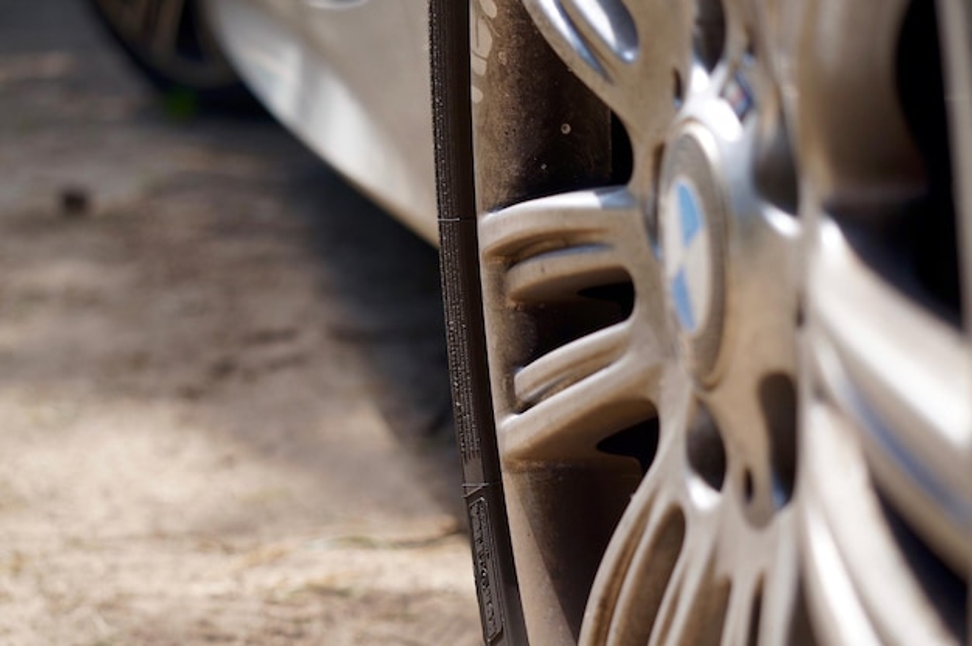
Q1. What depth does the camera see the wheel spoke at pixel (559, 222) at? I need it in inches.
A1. 26.6 in.

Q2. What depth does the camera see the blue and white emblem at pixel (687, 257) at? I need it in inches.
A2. 23.2 in.

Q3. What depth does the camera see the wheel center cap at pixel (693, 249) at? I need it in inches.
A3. 23.0 in.

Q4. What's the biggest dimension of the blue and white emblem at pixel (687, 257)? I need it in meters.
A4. 0.042 m.

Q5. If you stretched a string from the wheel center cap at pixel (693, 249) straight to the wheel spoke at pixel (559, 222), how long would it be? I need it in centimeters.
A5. 9.6 cm.

